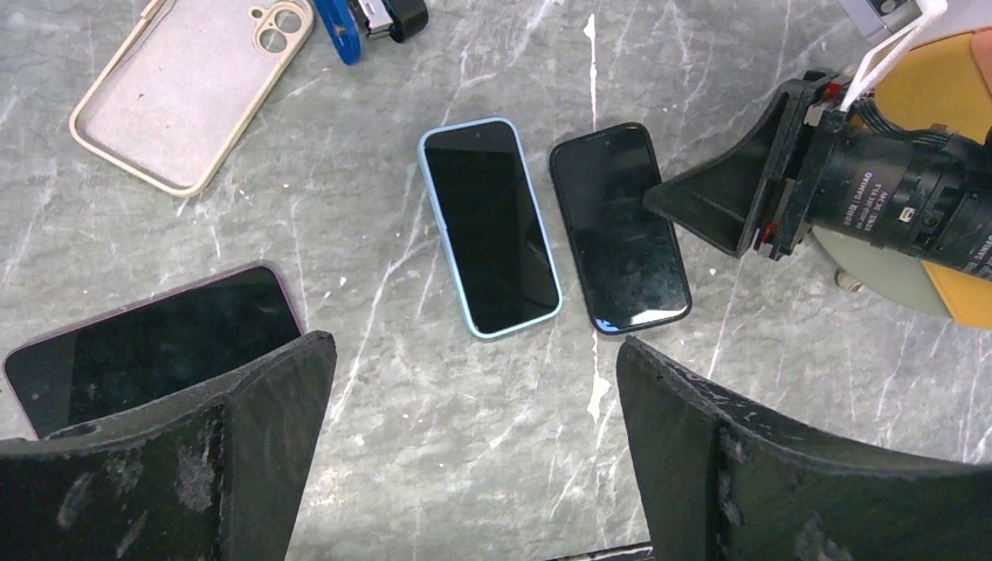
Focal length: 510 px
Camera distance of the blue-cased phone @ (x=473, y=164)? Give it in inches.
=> 14 inches
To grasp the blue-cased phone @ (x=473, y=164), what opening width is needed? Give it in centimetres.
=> 7 centimetres
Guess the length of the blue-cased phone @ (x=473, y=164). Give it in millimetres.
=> 151 millimetres
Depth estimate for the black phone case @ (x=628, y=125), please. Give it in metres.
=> 0.41 metres
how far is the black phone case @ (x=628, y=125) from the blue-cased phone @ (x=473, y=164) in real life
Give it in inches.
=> 5 inches
